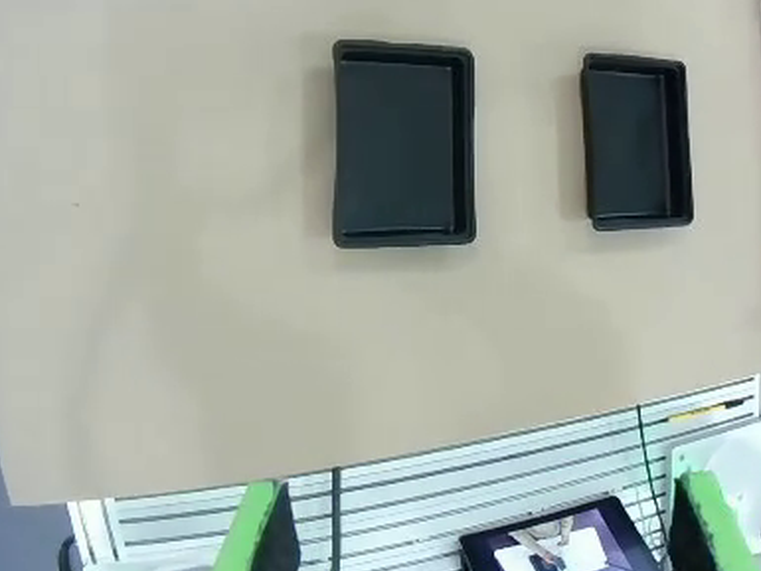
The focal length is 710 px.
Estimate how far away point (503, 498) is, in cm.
91.5
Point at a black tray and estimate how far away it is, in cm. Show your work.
Location: (406, 95)
Opposite edges: (337, 143), (471, 143)
Size in the image = 471 - 337 = 134 px
True size ≈ 13.0 cm
Depth = focal length × true size / size in the image = 710 × 13.0 / 134 = 68.9 cm
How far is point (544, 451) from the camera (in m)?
0.930
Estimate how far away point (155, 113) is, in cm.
58.1
